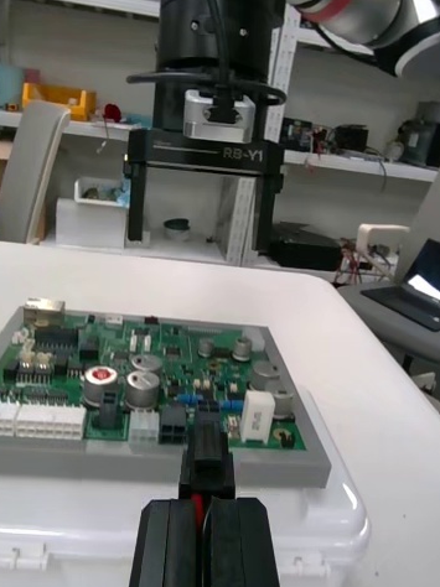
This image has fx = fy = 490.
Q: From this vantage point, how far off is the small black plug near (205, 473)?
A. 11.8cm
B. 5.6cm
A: A
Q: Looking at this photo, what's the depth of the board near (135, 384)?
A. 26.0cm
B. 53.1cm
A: A
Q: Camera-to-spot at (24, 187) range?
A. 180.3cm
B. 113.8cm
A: B
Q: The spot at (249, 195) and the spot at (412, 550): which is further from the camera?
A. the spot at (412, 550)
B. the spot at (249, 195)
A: B
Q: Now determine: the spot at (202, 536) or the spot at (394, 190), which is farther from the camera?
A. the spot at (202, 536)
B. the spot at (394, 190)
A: B
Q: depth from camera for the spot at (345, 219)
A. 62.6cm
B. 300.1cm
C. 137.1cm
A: B
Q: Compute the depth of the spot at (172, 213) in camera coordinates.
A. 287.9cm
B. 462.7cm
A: A
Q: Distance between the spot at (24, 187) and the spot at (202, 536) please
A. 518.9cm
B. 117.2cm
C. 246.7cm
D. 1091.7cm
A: B
